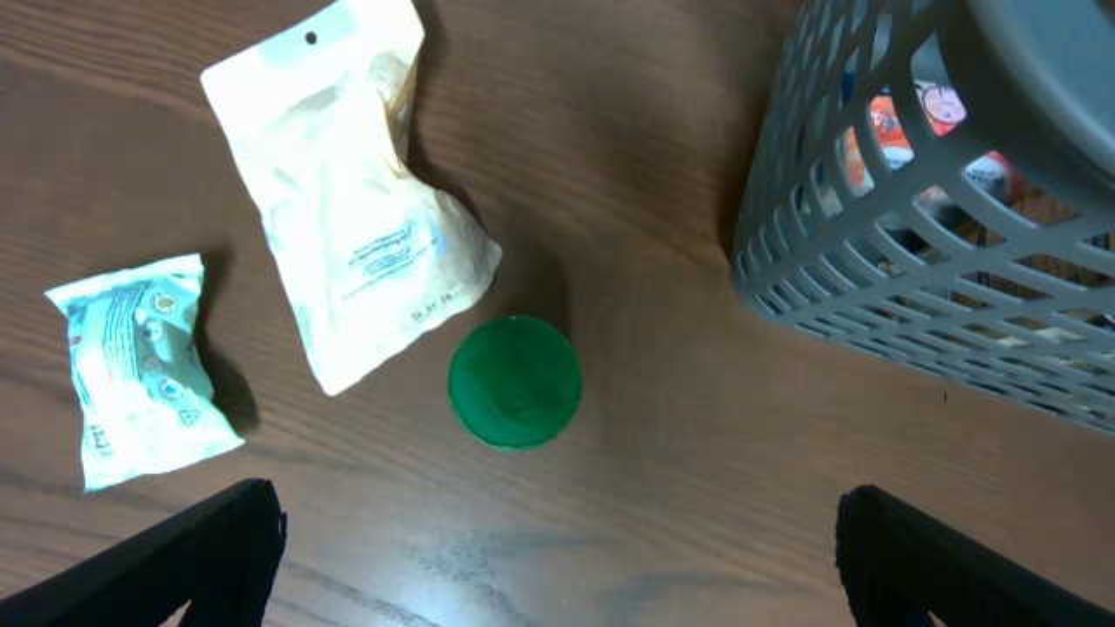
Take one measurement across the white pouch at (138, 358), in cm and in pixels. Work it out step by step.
Actual size ≈ 11.6 cm
Edges: (119, 272), (165, 471)
Apparent size = √((165 − 119)² + (471 − 272)²) = 204 px
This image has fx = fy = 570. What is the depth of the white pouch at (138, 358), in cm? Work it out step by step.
Distance = focal length × actual size / apparent size = 570 × 11.6 / 204 = 32.4 cm
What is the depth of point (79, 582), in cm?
6.1
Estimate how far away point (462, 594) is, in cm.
32.8
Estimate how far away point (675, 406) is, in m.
0.361
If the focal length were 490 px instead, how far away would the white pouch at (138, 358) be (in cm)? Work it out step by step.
Distance = focal length × actual size / apparent size = 490 × 11.6 / 204 = 27.9 cm
